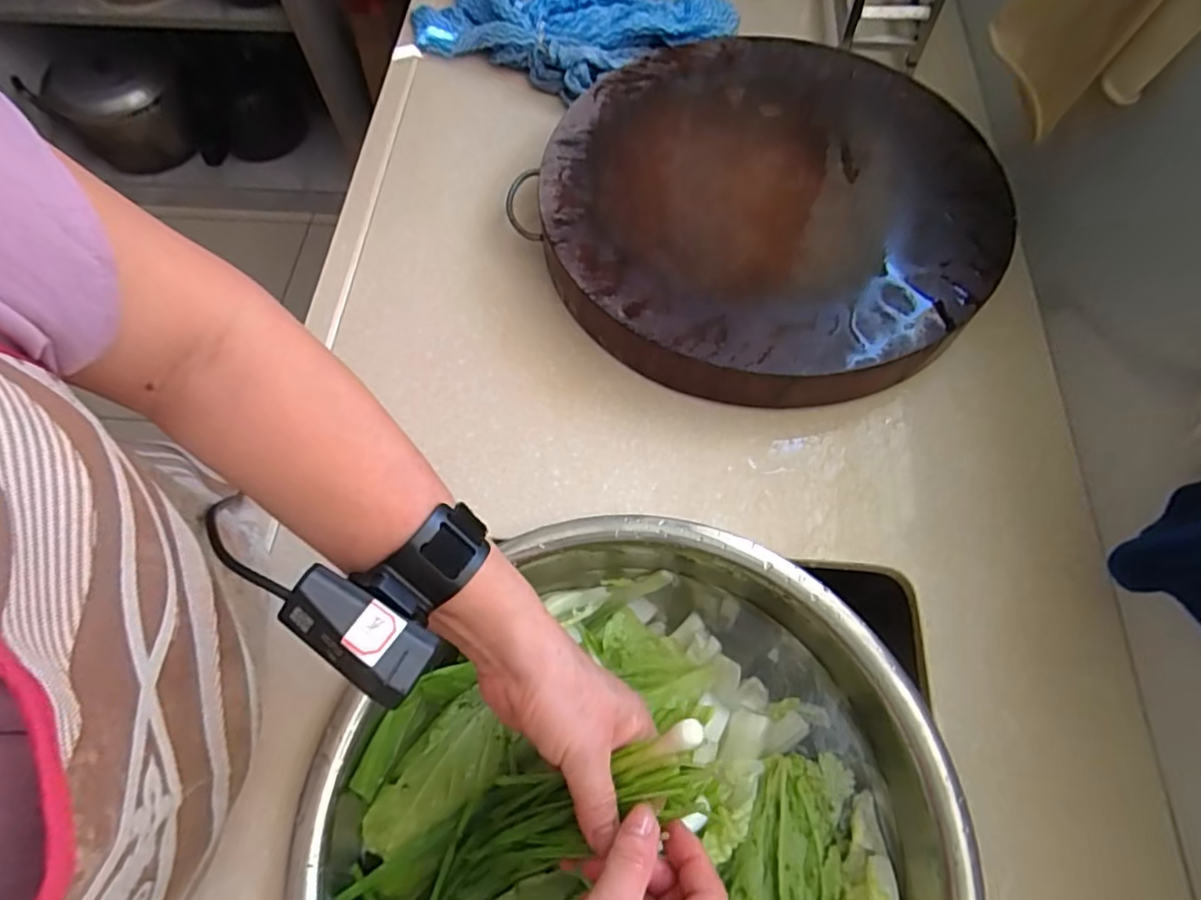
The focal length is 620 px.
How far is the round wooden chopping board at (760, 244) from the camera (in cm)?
51.3
